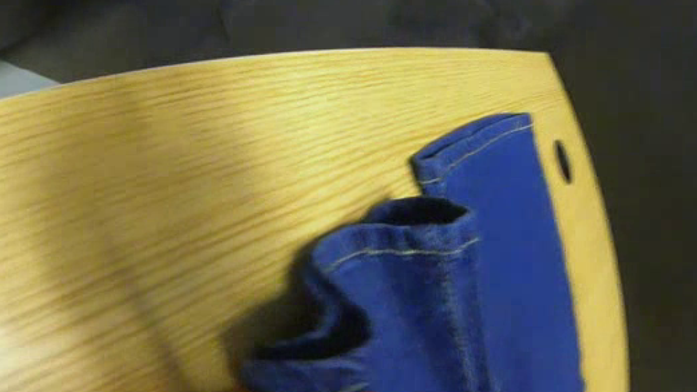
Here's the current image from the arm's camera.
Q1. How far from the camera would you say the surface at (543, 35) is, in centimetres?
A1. 55.3 centimetres

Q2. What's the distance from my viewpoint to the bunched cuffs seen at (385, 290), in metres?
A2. 0.192 metres

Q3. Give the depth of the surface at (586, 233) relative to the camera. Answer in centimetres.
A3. 50.5 centimetres

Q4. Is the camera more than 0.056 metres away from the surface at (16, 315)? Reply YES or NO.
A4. YES

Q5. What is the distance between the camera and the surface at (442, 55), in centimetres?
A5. 32.1 centimetres

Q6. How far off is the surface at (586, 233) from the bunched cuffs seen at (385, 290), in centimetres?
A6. 43.4 centimetres

